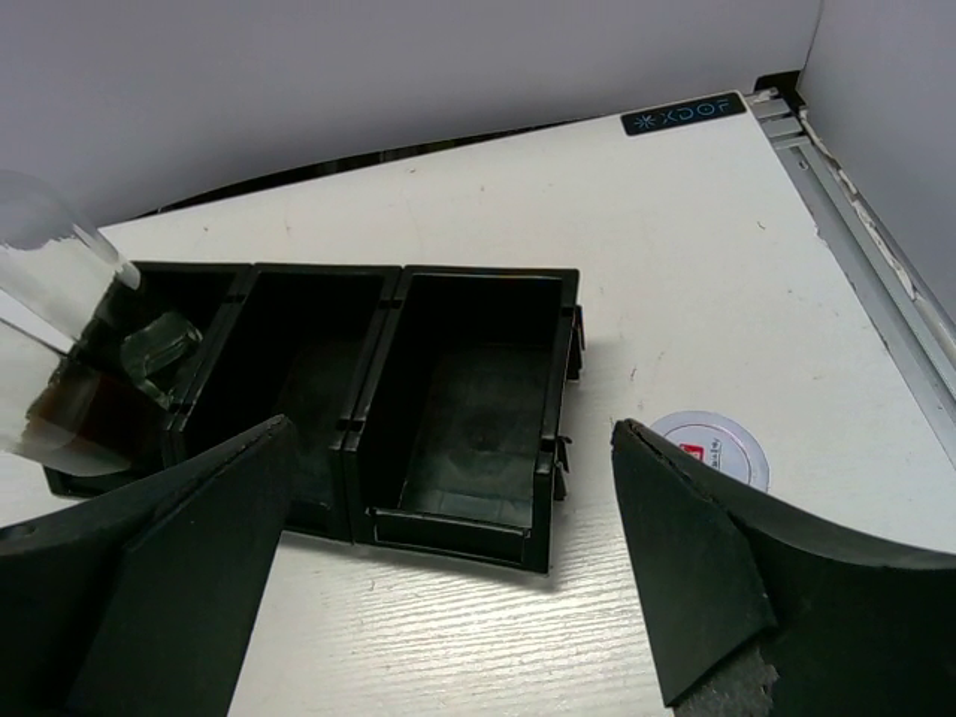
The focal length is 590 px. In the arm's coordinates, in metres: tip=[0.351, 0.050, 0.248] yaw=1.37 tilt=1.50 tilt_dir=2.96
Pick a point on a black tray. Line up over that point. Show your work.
Black tray: at (456, 456)
Where the gripper would land: (552, 621)
Gap right in the picture ≈ -0.059 m
Gap up in the picture ≈ 0.107 m
Picture right, in the arm's axes = (cos(yaw), sin(yaw)) = (cos(1.37), sin(1.37)) = (0.199, 0.980)
Picture up, in the arm's axes = (-sin(yaw), cos(yaw)) = (-0.980, 0.199)
Move = gap right × picture right + gap up × picture up = -0.059 × (0.199, 0.980) + 0.107 × (-0.980, 0.199) = (-0.117, -0.037) m
Target = tip + move = (0.351, 0.050) + (-0.117, -0.037) = (0.234, 0.013) m
Length of the move = √((-0.117)² + (-0.037)²) = 0.123 m
Lined up already (within 0.02 m)? 0.123 ≥ 0.02, so no
